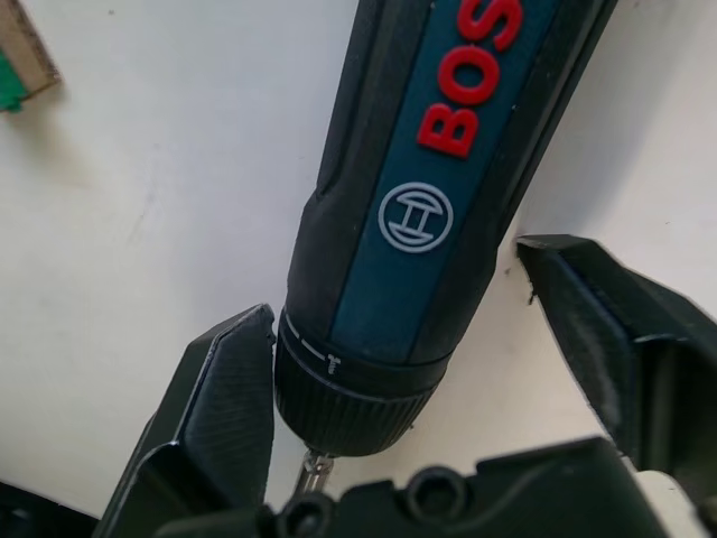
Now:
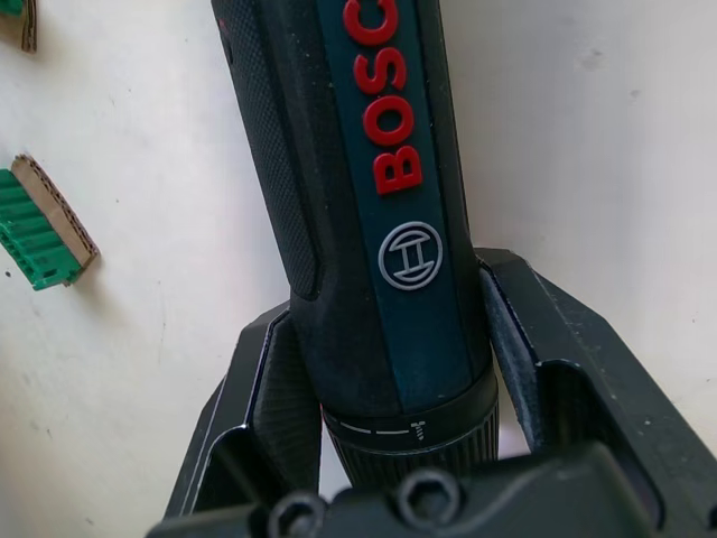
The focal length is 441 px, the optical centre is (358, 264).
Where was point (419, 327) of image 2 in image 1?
moved
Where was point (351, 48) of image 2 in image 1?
out of view
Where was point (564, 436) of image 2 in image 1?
on the gripper
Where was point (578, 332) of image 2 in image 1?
on the gripper
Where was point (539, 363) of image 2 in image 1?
on the gripper
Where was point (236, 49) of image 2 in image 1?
out of view
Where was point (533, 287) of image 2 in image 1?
on the gripper
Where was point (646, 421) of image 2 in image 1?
on the gripper
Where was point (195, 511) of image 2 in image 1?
on the gripper
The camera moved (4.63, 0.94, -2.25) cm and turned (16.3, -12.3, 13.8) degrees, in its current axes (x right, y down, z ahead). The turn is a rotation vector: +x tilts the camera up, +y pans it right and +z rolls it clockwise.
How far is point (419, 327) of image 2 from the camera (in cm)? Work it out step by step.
Match in image 1: it moved, so can't triangulate
Estimated depth ≈ 7.3 cm
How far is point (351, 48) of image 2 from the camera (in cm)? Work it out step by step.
Match in image 1: out of view, so can't triangulate
Estimated depth ≈ 6.0 cm
